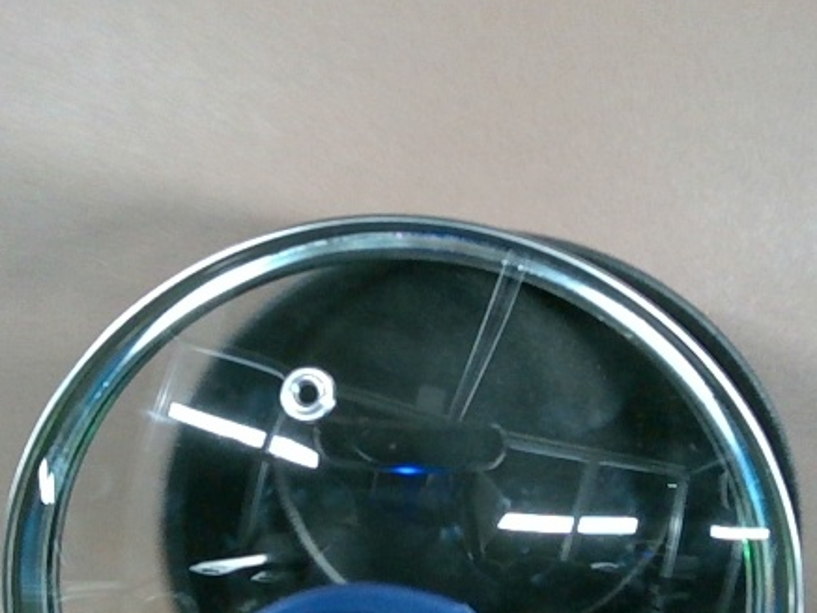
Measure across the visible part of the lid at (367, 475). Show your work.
Real size ≈ 18.4 cm
Edge pixels: (21, 466), (789, 487)
Size in pixels = √((789 − 21)² + (487 − 466)²) = 768 px
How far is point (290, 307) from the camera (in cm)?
23.4
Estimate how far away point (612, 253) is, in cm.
25.0
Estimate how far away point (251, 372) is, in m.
0.239
